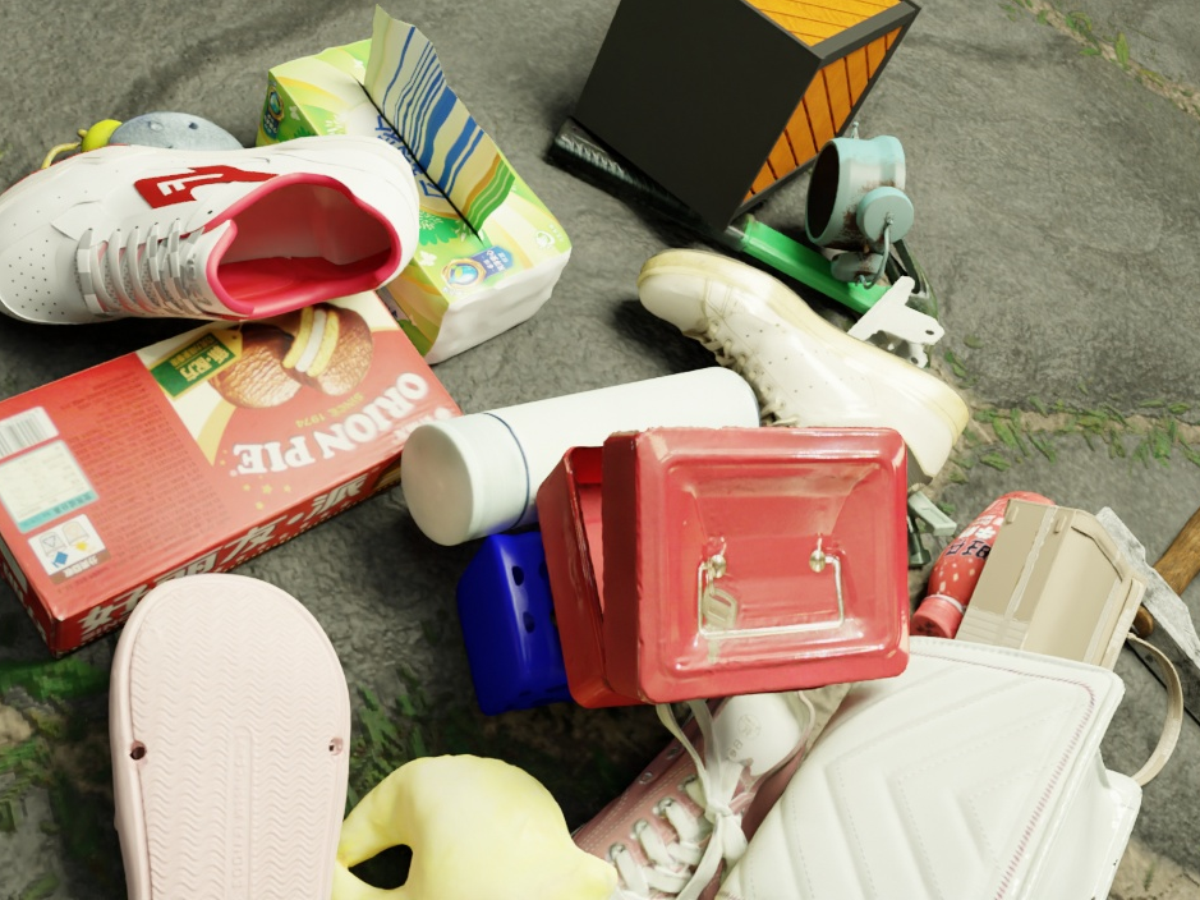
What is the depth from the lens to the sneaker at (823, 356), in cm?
77.9
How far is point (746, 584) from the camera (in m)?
0.52
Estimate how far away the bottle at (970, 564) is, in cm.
77.1
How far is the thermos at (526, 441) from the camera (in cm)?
67.6
